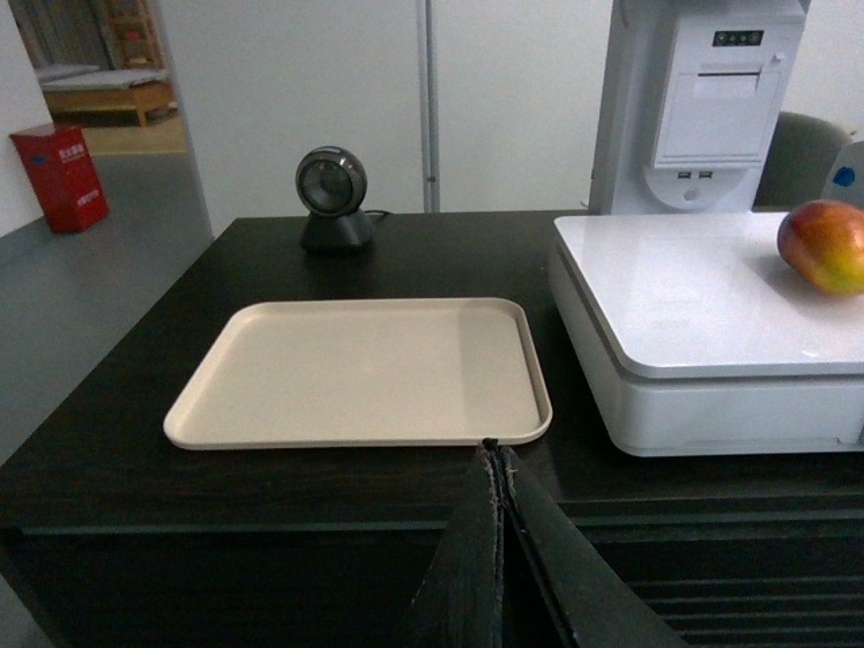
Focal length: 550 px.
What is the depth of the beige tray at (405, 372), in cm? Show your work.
Actual span: about 30.3 cm
Endpoints: (194, 376), (539, 370)
Apparent span = sqrt((539 - 194)^2 + (376 - 370)^2) = 345 px
Distance = focal length * actual span / apparent span = 550 * 30.3 / 345 = 48.3 cm
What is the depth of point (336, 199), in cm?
70.4
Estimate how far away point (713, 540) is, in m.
0.367
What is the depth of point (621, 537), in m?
0.367
